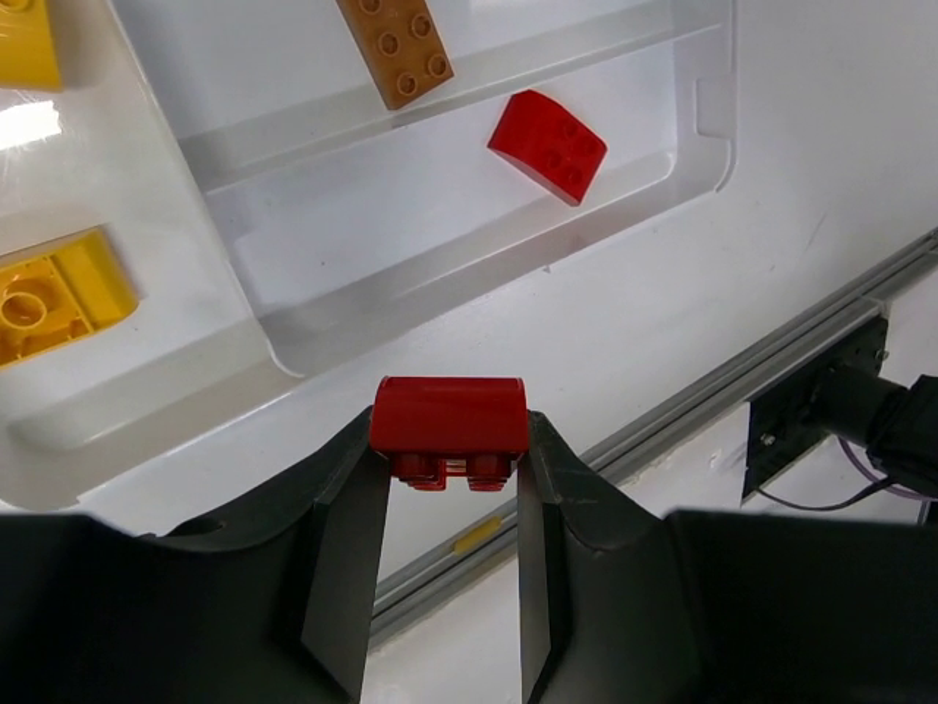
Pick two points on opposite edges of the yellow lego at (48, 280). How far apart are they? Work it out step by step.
Physical span ~ 3.3 cm
Endpoints: (36, 247), (71, 340)
Span in pixels = sqrt((71 - 36)**2 + (340 - 247)**2) = 99 px
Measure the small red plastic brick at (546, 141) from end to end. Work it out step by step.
Physical span ~ 5.6 cm
Endpoints: (504, 112), (594, 175)
Span in pixels = sqrt((594 - 504)**2 + (175 - 112)**2) = 110 px
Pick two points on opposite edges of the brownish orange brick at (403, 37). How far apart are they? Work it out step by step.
Physical span ~ 3.2 cm
Endpoints: (363, 57), (434, 23)
Span in pixels = sqrt((434 - 363)**2 + (57 - 23)**2) = 79 px
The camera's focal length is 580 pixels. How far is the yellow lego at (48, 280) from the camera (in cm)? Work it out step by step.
Depth = focal length * physical span / span in pixels = 580 * 3.3 / 99 = 19.3 cm
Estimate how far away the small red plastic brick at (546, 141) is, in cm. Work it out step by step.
Depth = focal length * physical span / span in pixels = 580 * 5.6 / 110 = 29.5 cm
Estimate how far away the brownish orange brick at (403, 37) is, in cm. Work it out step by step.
Depth = focal length * physical span / span in pixels = 580 * 3.2 / 79 = 23.5 cm
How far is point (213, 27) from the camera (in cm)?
20.6
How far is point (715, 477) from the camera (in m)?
0.500
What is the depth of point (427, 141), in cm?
26.3
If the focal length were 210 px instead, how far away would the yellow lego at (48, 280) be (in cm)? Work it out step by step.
Depth = focal length * physical span / span in pixels = 210 * 3.3 / 99 = 7.0 cm
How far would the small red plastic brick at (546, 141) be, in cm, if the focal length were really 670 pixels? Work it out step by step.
Depth = focal length * physical span / span in pixels = 670 * 5.6 / 110 = 34.1 cm
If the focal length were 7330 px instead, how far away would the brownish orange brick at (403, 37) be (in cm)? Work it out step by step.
Depth = focal length * physical span / span in pixels = 7330 * 3.2 / 79 = 296.9 cm
